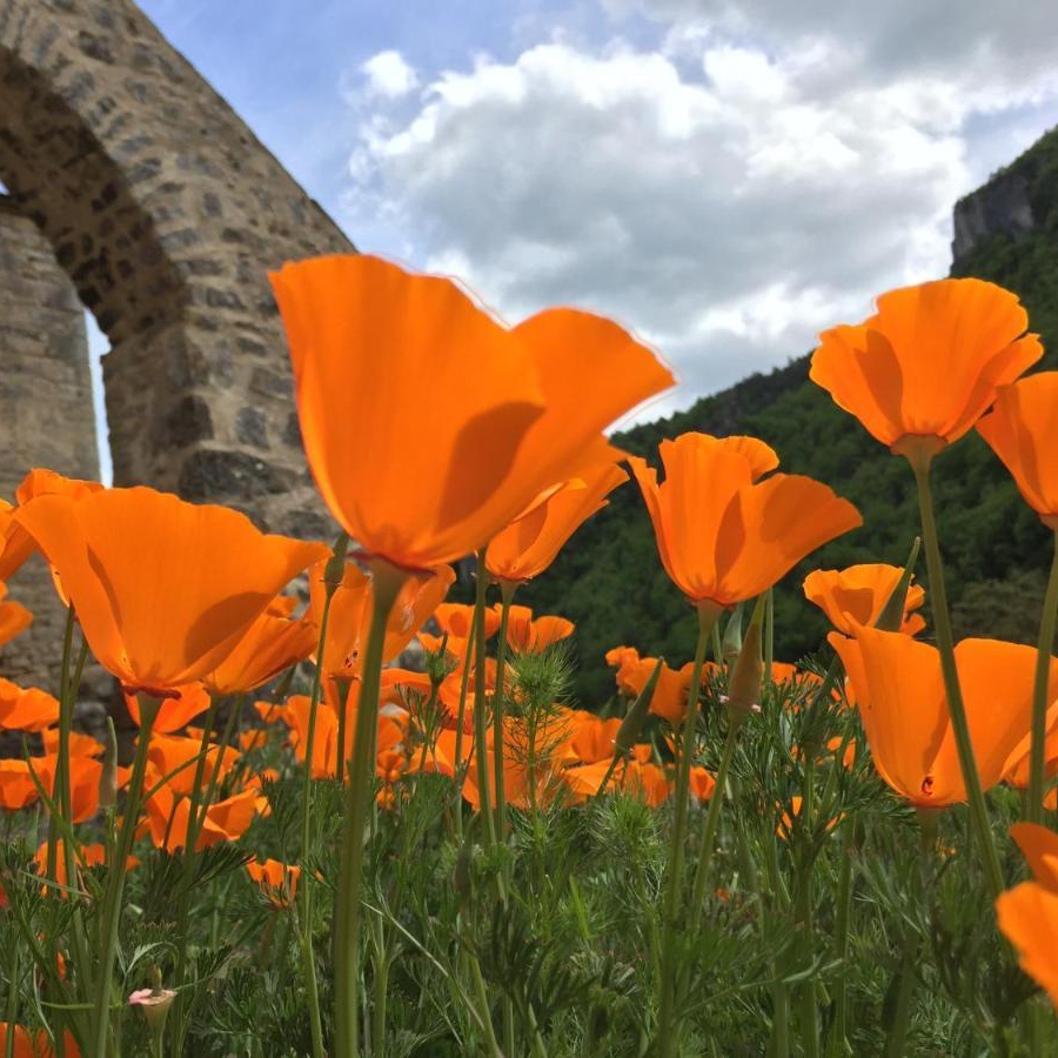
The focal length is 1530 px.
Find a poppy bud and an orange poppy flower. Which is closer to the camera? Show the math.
Poppy bud: at (748, 671), depth ≈ 38.8 cm
Orange poppy flower: at (454, 436), depth ≈ 27.7 cm
Compare the depths: 27.7 < 38.8
Closer to the camera: orange poppy flower
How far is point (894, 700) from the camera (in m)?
0.366
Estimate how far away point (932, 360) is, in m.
0.370
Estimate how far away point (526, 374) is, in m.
0.270
